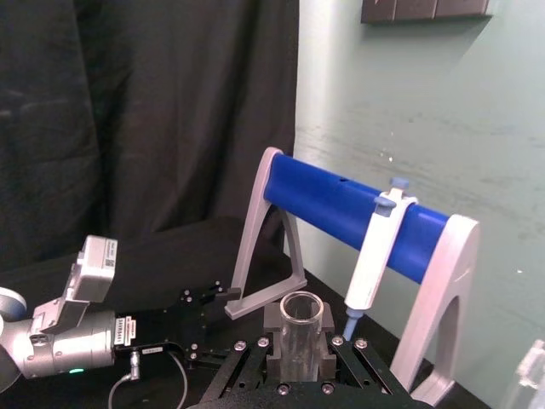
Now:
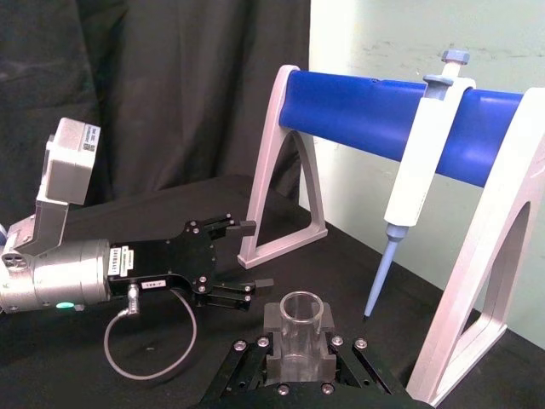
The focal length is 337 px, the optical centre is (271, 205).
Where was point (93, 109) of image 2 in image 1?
[95, 161]
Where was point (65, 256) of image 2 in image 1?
[79, 330]
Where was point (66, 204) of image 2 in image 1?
[88, 302]
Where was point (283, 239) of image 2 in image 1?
[266, 290]
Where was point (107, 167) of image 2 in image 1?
[106, 210]
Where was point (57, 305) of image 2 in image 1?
[70, 371]
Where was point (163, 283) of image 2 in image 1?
[161, 349]
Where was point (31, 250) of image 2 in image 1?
[54, 331]
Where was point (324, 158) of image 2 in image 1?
hidden
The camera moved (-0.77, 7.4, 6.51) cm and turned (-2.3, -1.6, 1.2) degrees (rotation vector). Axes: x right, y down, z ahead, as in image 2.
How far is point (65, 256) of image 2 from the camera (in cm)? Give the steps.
Same point in image 1: (79, 330)
Lens distortion: small
With the camera's turn undone = (79, 330) rotated by (2.3, 1.6, -1.2) degrees = (96, 317)
Disparity in y = 317 − 256 = 61 px
Pixels from centre = 317 − 205 = 112 px
Depth = (focal length × move down − pixels from centre × move ahead) ÷ disparity = (337 × 7.4 − 112 × 6.51) ÷ 61 = (2493.8 − 729.12) ÷ 61 = 1764.68 ÷ 61 = 28.9 cm
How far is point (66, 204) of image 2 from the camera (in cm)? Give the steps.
Same point in image 1: (88, 302)
Lens distortion: small
With the camera's turn undone = (88, 302) rotated by (2.3, 1.6, -1.2) degrees = (104, 290)
Disparity in y = 290 − 204 = 86 px
Pixels from centre = 290 − 205 = 85 px
Depth = (focal length × move down − pixels from centre × move ahead) ÷ disparity = (337 × 7.4 − 85 × 6.51) ÷ 86 = (2493.8 − 553.35) ÷ 86 = 1940.45 ÷ 86 = 22.6 cm
